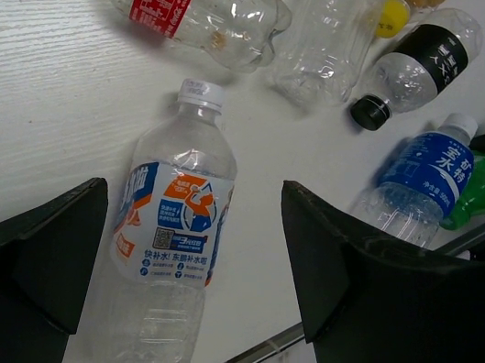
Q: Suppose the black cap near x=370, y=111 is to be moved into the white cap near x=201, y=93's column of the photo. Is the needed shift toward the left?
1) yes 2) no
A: 1
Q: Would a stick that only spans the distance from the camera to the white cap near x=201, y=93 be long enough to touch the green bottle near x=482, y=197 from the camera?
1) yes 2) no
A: 2
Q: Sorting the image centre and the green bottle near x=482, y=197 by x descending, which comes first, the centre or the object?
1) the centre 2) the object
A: 2
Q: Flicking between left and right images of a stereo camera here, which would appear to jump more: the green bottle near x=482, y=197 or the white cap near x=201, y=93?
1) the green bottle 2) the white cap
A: 2
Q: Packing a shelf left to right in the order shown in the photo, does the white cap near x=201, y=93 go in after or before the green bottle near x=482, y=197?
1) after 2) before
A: 2
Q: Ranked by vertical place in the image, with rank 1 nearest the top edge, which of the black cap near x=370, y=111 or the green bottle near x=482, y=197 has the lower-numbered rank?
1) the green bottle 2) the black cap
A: 2
